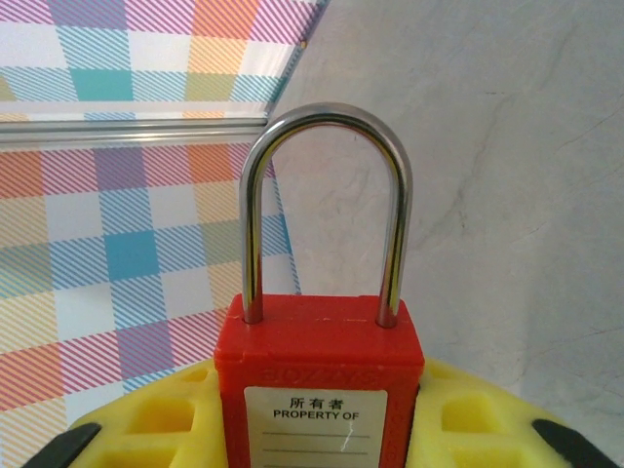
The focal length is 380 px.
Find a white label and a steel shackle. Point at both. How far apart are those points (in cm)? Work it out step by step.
White label: pixel (299, 426), depth: about 7.6 cm
Steel shackle: pixel (322, 114), depth: about 6.6 cm
Gap in the image plane: about 5.9 cm
Depth gap = 7.6 - 6.6 = 1.0 cm
Distance = sqrt(gap in the image plane^2 + depth gap^2) = sqrt(5.9^2 + 1.0^2) = 6.0 cm
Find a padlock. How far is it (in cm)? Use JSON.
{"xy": [319, 370], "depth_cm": 7.1}
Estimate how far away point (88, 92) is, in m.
0.640
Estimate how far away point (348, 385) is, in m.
0.072
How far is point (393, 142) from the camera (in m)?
0.068
